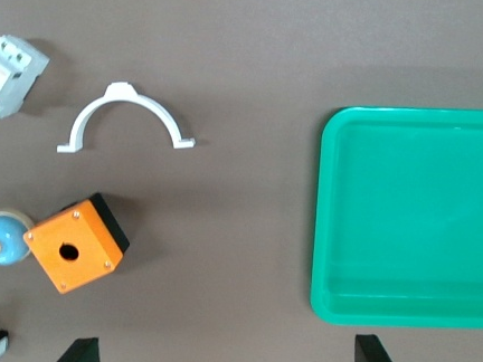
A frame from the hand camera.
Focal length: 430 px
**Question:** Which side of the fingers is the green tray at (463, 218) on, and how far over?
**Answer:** Probably 26.2 cm to the right.

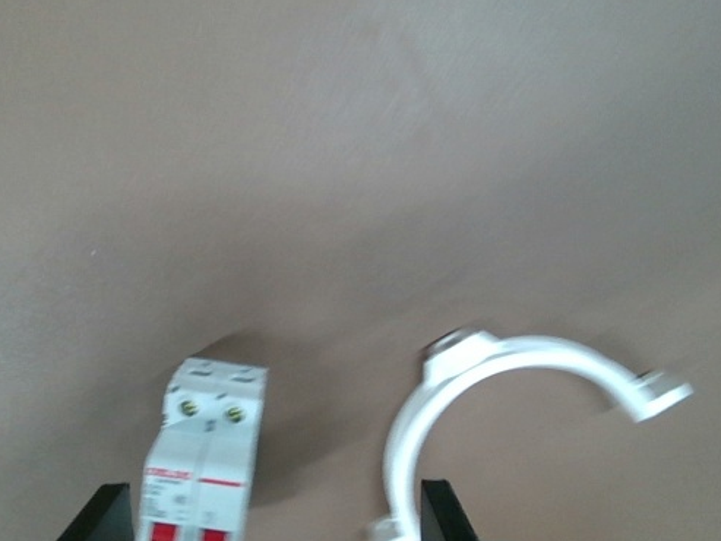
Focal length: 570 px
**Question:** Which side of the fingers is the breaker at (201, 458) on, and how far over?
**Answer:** Probably 2.9 cm to the left.

